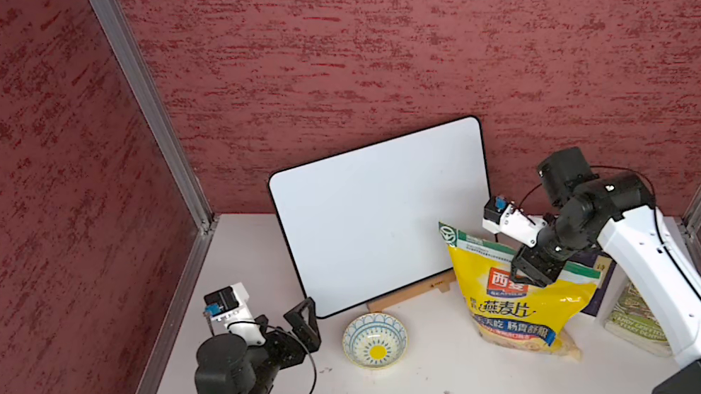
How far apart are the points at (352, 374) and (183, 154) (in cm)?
60.8
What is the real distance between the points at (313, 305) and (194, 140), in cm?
57.0
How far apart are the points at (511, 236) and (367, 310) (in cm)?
37.5
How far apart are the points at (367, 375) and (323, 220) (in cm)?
30.6
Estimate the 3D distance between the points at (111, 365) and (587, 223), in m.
0.845
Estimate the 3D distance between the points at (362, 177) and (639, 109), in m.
0.589
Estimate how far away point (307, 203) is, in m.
0.882
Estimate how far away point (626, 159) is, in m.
1.144
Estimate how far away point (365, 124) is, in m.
1.065
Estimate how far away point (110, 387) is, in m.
0.911
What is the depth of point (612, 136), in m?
1.096
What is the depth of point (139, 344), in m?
1.009
